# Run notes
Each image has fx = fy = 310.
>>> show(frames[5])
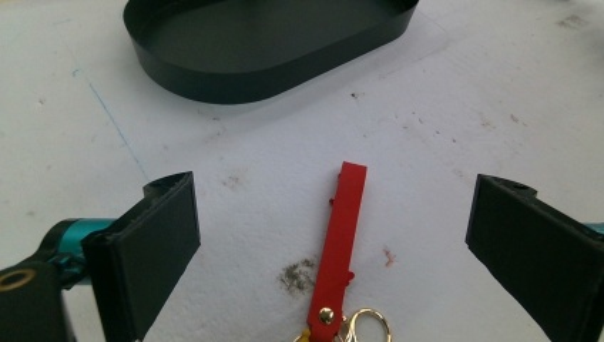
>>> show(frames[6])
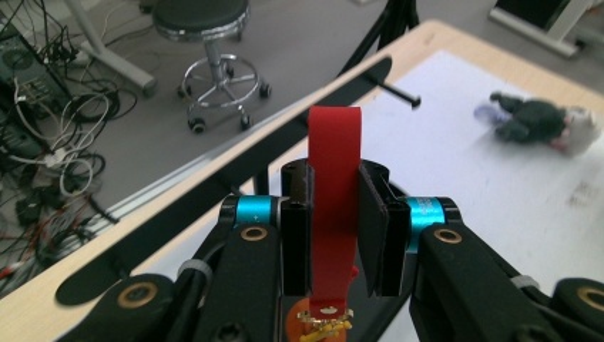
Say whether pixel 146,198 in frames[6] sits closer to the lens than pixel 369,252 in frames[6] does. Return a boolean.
false
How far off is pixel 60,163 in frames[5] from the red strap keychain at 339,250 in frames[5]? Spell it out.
one hundred eighty-two millimetres
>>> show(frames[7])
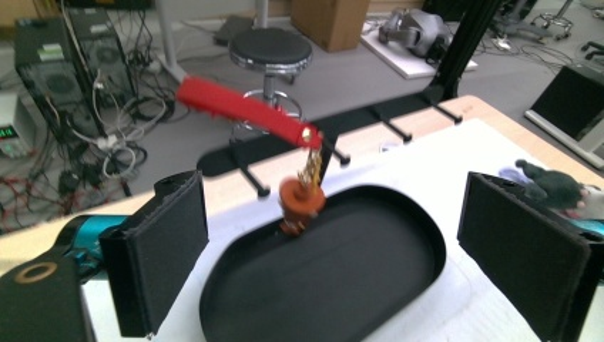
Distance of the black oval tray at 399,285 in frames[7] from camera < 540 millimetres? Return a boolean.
true
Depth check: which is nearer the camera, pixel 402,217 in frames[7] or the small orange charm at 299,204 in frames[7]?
the small orange charm at 299,204 in frames[7]
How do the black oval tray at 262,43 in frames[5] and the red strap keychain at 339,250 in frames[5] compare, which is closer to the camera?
the red strap keychain
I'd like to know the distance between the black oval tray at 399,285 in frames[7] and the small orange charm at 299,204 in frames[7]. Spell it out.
one hundred eighty-one millimetres
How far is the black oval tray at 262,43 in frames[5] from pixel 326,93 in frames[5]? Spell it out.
eighty-one millimetres
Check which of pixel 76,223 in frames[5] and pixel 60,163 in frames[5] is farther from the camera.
pixel 60,163 in frames[5]
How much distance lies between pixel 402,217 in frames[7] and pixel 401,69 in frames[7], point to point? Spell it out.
one thousand nine hundred fifty millimetres
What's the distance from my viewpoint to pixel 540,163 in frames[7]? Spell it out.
five hundred sixty-seven millimetres
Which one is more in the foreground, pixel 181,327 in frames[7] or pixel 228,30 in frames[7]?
pixel 181,327 in frames[7]
